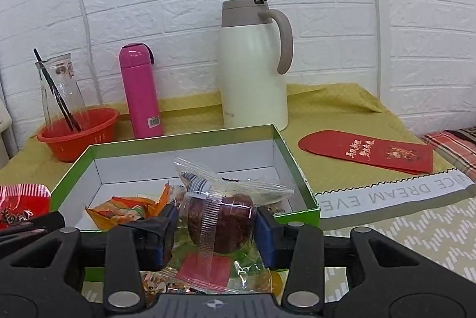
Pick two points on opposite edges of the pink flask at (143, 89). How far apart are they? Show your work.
Actual span: about 6.3 cm
Edge pixels: (125, 92), (156, 88)
Span in pixels = sqrt((156 - 125)^2 + (92 - 88)^2) = 31 px
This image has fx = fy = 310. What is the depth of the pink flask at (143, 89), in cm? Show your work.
Distance from the camera = focal length * actual span / span in pixels = 310 * 6.3 / 31 = 63.0 cm
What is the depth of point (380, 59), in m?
0.621
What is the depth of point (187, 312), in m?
0.053
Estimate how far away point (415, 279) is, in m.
0.055
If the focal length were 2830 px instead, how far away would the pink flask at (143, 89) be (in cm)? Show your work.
Distance from the camera = focal length * actual span / span in pixels = 2830 * 6.3 / 31 = 575.1 cm
